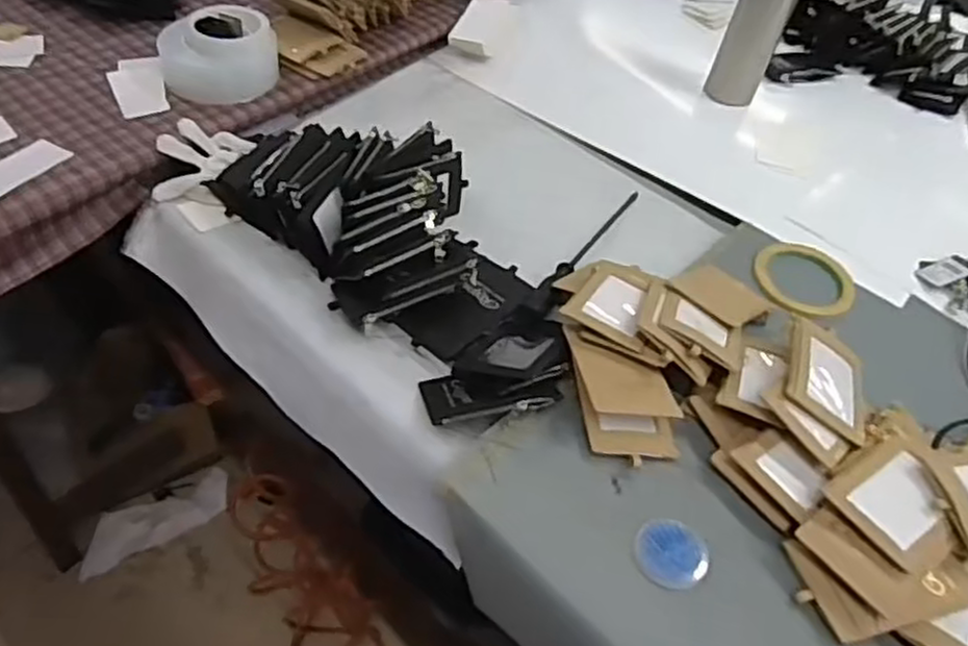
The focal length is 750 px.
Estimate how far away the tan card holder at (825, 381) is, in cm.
62.8
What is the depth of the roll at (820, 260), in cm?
76.6
